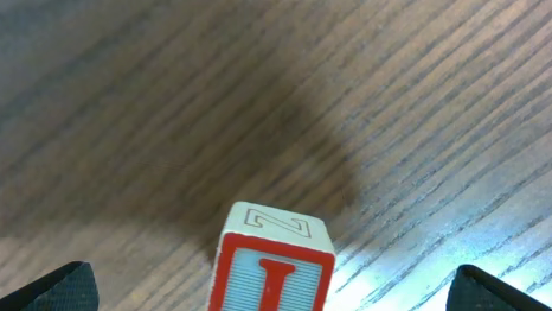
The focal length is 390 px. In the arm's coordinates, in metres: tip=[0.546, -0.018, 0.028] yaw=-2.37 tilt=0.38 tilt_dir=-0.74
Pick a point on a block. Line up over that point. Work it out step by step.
Block: pixel (274, 258)
Going straight down, the gripper lands at: (264, 281)
Error right in the picture ≈ 0.003 m
Error up in the picture ≈ 0.006 m
Picture right, in the arm's axes = (cos(yaw), sin(yaw)) = (cos(-2.37), sin(-2.37)) = (-0.717, -0.697)
Picture up, in the arm's axes = (-sin(yaw), cos(yaw)) = (0.697, -0.717)
Move = error right * picture right + error up * picture up = 0.003 * (-0.717, -0.697) + 0.006 * (0.697, -0.717) = (0.002, -0.006) m
Goal = tip + move = (0.546, -0.018) + (0.002, -0.006) = (0.548, -0.024) m
Distance to move = sqrt(0.002^2 + (-0.006)^2) = 0.006 m
Lined up already (within 0.02 m)? 0.006 < 0.02, so yes
